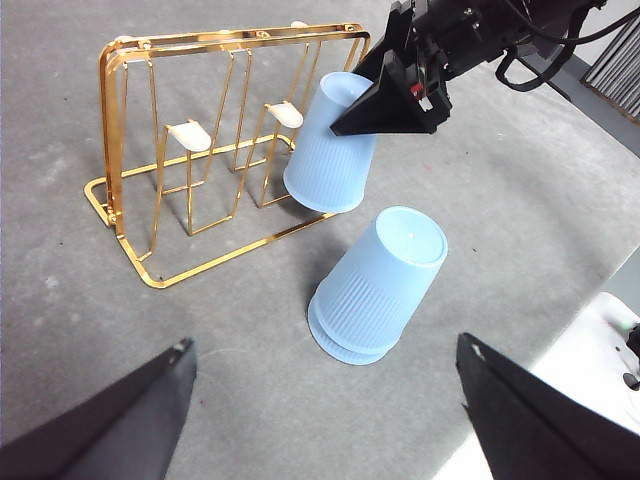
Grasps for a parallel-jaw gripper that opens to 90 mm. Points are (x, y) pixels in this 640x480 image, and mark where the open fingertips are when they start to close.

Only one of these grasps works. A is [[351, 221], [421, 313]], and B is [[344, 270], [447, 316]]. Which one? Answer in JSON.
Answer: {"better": "A", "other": "slips"}

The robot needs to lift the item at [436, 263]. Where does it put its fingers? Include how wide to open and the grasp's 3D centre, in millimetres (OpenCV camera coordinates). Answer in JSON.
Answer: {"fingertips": [[345, 232], [437, 301]], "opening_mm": 84, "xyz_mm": [46, 19, 335]}

